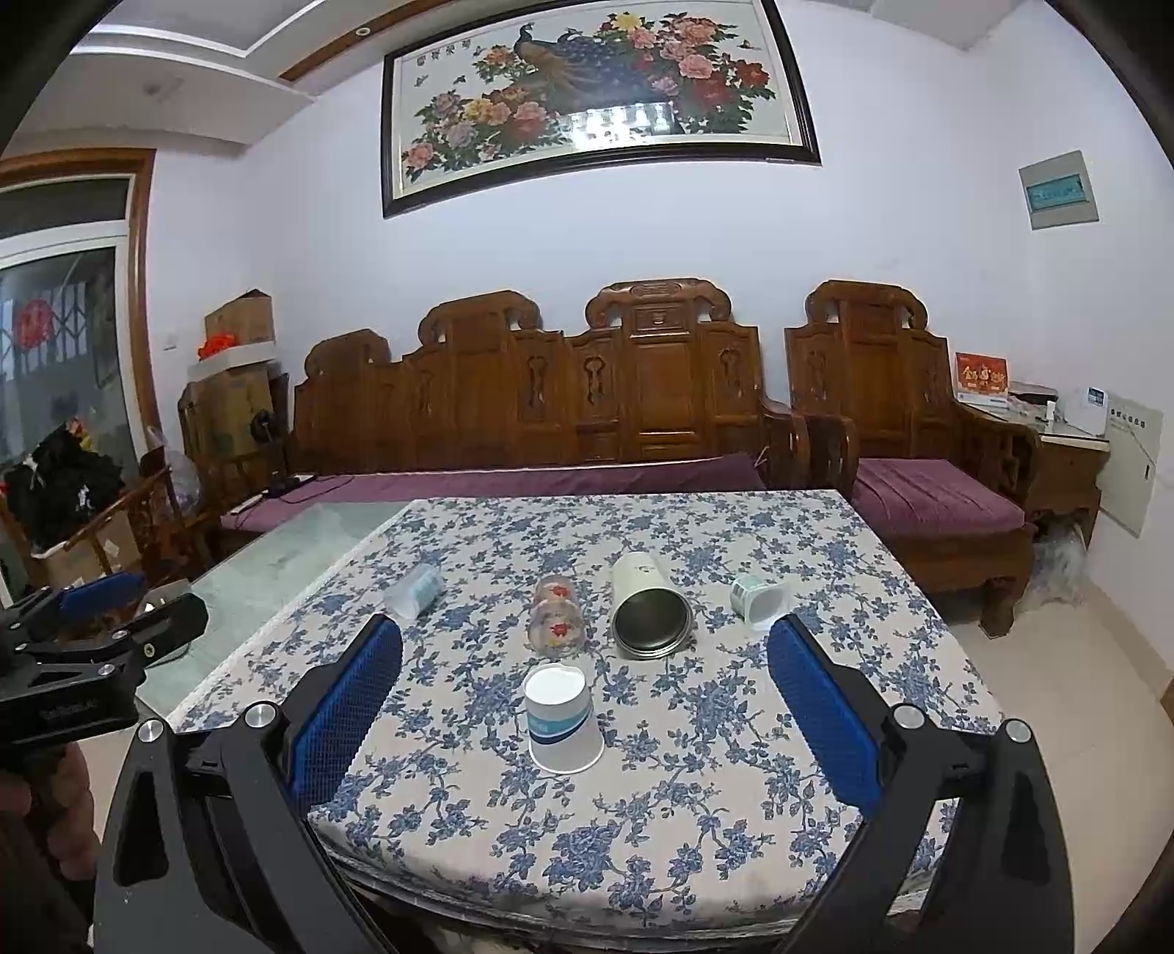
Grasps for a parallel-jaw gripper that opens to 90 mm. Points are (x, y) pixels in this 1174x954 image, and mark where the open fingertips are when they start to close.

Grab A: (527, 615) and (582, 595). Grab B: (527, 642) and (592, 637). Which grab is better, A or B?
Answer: A

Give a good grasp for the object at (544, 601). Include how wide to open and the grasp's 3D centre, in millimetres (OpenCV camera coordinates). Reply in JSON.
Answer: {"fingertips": [[527, 613], [586, 606]], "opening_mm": 74, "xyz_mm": [-34, 142, 544]}

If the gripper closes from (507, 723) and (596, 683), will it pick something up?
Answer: Yes

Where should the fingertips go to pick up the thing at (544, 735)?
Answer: [[516, 718], [604, 703]]

